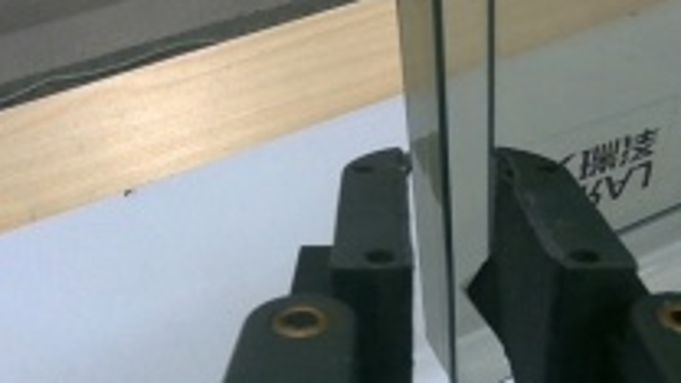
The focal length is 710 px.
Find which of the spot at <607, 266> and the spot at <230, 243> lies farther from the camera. The spot at <230, 243>
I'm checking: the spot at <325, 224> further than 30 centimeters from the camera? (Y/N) N
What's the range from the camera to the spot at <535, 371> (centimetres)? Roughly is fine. 8 centimeters
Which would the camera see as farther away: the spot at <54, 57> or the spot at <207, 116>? The spot at <54, 57>
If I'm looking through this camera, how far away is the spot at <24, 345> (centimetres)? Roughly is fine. 19 centimeters
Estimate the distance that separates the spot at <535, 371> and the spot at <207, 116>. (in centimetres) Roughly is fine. 22 centimeters
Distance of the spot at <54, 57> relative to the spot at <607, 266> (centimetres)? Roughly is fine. 156 centimeters
